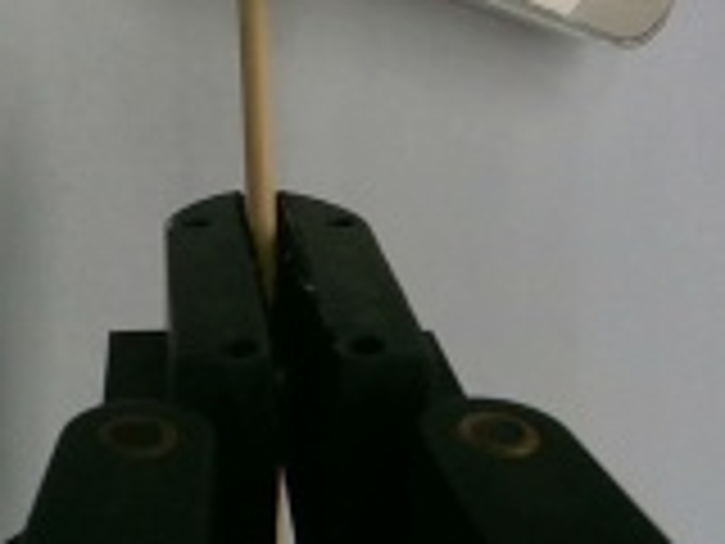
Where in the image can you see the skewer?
(251,29)

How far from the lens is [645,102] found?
0.844ft

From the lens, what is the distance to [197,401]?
7.1 cm

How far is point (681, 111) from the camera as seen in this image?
272mm

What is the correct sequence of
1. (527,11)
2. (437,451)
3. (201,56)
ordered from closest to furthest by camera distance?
(437,451), (201,56), (527,11)

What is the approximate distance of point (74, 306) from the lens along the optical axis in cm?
13.2

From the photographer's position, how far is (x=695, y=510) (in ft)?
0.902

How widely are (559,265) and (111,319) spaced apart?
119mm

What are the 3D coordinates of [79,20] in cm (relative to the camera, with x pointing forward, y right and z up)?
(13.2, -3.9, 3.5)

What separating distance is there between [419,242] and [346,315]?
113mm

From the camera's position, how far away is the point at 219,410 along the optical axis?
7.1cm

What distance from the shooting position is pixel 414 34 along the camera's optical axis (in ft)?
0.621

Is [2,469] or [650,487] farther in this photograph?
[650,487]

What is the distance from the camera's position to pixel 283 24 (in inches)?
6.41

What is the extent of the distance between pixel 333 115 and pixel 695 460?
15.5 centimetres

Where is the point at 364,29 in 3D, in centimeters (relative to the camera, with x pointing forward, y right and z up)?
(17.9, 0.0, 4.4)

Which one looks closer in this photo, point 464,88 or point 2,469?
point 2,469

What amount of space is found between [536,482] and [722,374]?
0.785ft
